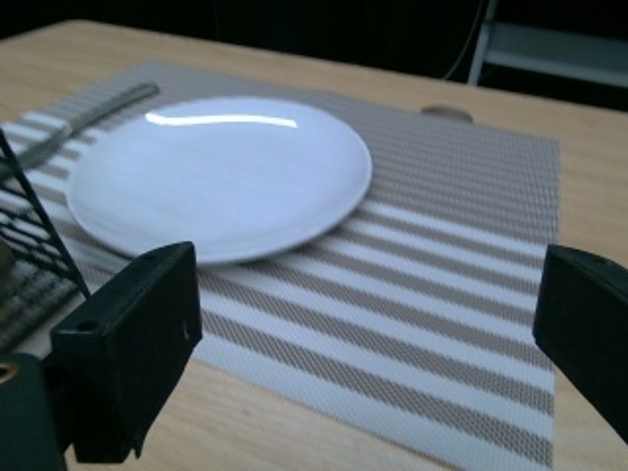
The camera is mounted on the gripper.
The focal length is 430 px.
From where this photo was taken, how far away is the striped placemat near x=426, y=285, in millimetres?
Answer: About 234 millimetres.
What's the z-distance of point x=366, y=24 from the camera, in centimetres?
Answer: About 196.8 centimetres.
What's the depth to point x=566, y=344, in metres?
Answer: About 0.080 metres.
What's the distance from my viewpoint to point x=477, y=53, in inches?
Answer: About 62.2 inches.
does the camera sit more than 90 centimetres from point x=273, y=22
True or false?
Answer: True.
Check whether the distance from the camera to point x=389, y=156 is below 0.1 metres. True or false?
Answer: False.
